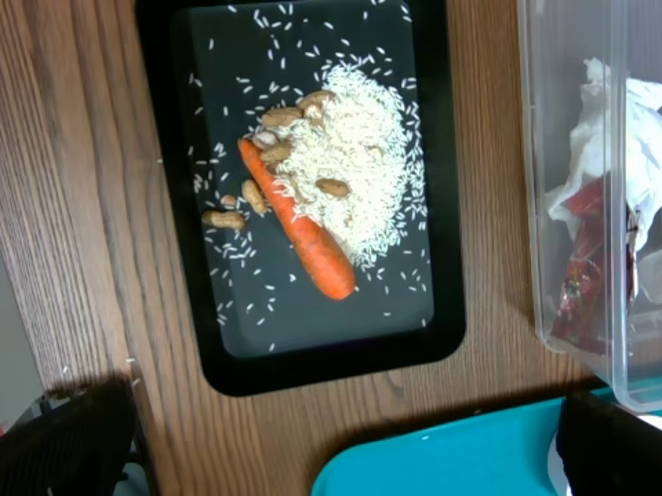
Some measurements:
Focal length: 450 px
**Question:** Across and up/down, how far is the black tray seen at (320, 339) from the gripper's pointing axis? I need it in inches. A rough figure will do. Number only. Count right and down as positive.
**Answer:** (-1, 6)

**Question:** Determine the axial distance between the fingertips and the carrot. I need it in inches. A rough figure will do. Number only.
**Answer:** 8

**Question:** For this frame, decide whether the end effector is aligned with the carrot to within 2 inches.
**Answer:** No

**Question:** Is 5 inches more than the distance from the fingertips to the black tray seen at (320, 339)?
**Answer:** No

